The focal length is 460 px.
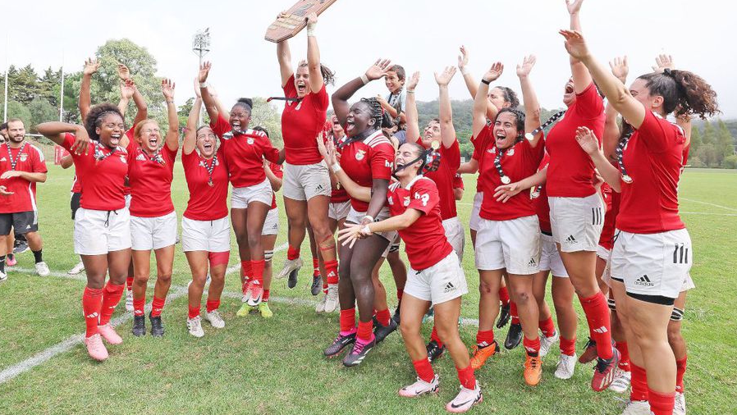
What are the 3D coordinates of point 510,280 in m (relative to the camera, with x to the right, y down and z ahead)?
(1.28, 0.66, 4.19)

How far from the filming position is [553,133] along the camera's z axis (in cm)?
401

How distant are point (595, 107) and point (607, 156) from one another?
1.51 ft

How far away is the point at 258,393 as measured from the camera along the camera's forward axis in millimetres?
3785

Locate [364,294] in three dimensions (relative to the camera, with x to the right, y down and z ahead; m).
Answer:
(-0.04, 0.83, 4.43)

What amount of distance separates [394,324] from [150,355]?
2.48 m

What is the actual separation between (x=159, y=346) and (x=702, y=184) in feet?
117

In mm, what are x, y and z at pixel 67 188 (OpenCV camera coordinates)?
(-13284, -851, 20098)

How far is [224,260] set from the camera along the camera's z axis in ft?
17.6

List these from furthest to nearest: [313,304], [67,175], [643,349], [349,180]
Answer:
1. [67,175]
2. [313,304]
3. [349,180]
4. [643,349]

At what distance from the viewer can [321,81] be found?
5.01 m

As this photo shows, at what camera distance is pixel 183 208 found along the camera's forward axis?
15.7 meters

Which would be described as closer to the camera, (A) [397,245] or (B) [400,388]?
(B) [400,388]

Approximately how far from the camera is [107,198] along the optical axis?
4605mm

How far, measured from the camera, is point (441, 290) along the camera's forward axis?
3718 mm

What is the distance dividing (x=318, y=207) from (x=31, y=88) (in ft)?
258

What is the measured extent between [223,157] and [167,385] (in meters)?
2.74

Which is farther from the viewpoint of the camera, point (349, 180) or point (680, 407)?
point (349, 180)

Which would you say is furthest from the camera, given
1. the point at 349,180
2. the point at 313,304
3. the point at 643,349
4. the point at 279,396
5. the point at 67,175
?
the point at 67,175

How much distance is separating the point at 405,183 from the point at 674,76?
2.06 meters

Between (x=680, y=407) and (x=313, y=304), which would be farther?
(x=313, y=304)

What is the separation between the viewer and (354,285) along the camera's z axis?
14.7ft

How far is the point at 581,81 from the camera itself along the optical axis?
11.7 ft
